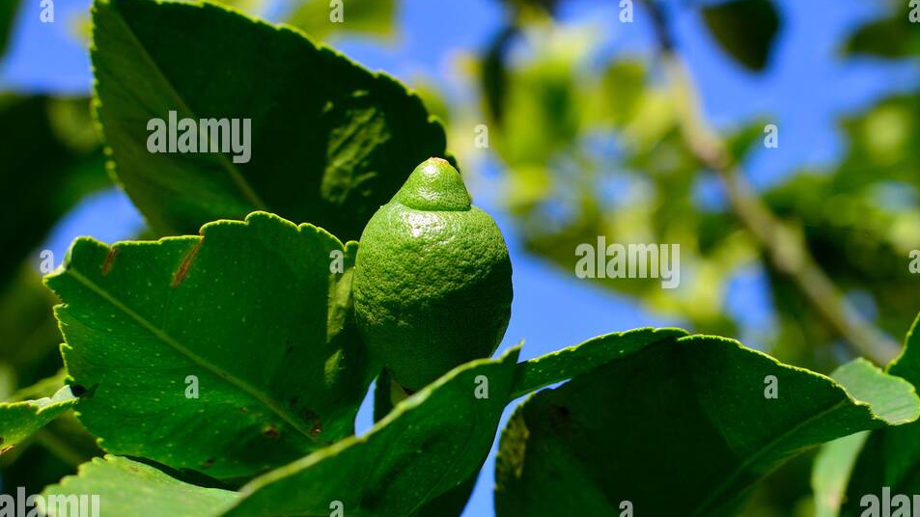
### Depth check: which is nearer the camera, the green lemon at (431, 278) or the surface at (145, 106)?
green lemon at (431, 278)

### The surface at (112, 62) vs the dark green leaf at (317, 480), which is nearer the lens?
dark green leaf at (317, 480)

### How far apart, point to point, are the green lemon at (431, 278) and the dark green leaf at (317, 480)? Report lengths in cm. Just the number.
5.0

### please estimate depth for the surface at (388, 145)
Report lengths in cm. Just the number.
44.1

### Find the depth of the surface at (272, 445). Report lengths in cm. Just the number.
40.4

